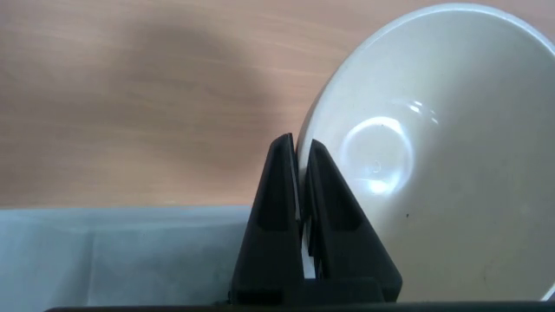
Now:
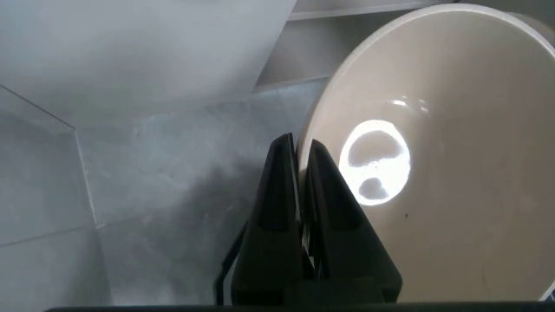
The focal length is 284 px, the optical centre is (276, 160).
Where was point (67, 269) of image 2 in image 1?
out of view
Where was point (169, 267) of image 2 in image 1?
out of view
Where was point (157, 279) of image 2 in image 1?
out of view
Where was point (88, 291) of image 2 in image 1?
out of view
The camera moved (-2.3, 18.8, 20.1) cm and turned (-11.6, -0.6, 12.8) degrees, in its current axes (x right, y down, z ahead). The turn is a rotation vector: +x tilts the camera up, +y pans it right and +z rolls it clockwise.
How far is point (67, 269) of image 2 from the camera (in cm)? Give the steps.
Same point in image 1: out of view, so can't triangulate
Depth by eye ~ 50.5 cm
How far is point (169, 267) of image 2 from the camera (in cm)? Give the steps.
Same point in image 1: out of view, so can't triangulate
Depth by eye ~ 72.5 cm
